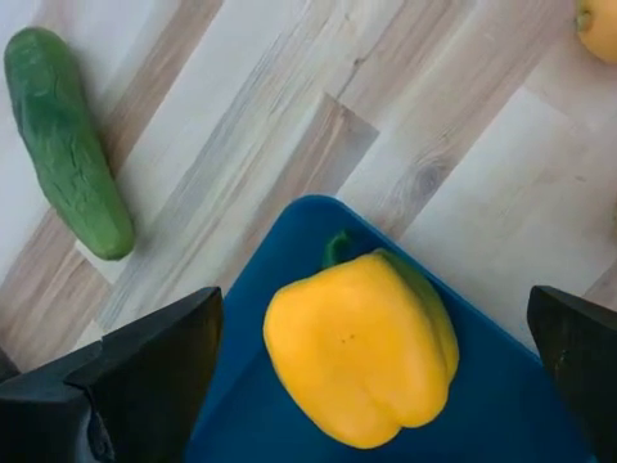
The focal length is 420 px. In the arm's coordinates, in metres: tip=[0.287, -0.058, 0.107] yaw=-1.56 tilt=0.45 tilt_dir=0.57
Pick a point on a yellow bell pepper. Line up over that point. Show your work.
Yellow bell pepper: pixel (360, 347)
Spot straight below the gripper: (399, 288)
Error right in the picture: about -0.014 m
Error up in the picture: about -0.022 m
Picture right, in the arm's axes = (cos(yaw), sin(yaw)) = (cos(-1.56), sin(-1.56)) = (0.011, -1.000)
Picture up, in the arm's axes = (-sin(yaw), cos(yaw)) = (1.000, 0.011)
Move = error right * picture right + error up * picture up = -0.014 * (0.011, -1.000) + (-0.022) * (1.000, 0.011) = (-0.022, 0.014) m
Target = tip + move = (0.287, -0.058) + (-0.022, 0.014) = (0.265, -0.044) m
Length of the move = sqrt((-0.022)^2 + 0.014^2) = 0.026 m
Already lined up (within 0.02 m)? 0.026 >= 0.02, so no
